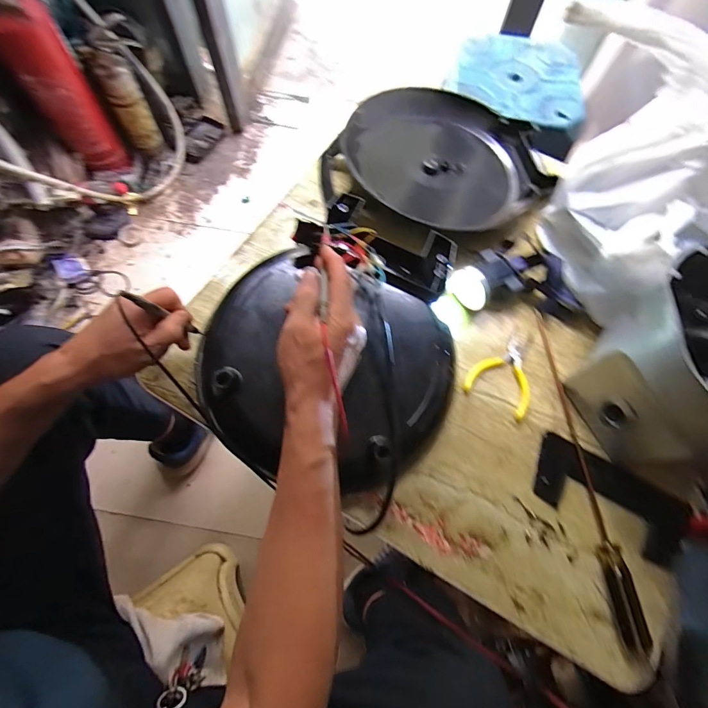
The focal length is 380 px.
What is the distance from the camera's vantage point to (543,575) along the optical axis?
0.406 m

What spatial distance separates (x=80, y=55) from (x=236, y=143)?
0.443 m

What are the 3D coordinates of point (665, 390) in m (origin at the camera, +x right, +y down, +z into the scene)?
(0.296, 0.035, 0.358)

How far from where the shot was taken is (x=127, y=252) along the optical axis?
1.123 meters

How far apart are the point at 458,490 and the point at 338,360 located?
22.5cm

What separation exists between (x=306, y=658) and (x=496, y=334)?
1.359 feet

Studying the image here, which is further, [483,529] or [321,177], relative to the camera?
[321,177]

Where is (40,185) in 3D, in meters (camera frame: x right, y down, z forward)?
(-0.804, -0.432, 0.965)

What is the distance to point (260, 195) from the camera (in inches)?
46.67

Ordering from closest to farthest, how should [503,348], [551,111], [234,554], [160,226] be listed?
1. [503,348]
2. [551,111]
3. [234,554]
4. [160,226]

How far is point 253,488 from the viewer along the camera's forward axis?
2.807 ft

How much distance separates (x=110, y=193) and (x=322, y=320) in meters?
1.128

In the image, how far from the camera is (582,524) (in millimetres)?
428

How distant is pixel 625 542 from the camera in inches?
16.74

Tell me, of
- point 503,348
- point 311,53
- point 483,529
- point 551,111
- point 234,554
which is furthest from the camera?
point 311,53

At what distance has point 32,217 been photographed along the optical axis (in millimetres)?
1025

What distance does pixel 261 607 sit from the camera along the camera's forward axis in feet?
0.916

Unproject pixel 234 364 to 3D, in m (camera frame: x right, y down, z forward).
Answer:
(-0.129, 0.011, 0.404)

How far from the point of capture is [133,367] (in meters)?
0.392

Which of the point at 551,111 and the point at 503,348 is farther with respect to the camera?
the point at 551,111

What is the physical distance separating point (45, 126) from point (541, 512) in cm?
149.8

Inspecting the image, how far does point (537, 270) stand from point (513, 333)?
9.8 centimetres

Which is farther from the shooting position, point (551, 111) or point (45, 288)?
point (45, 288)
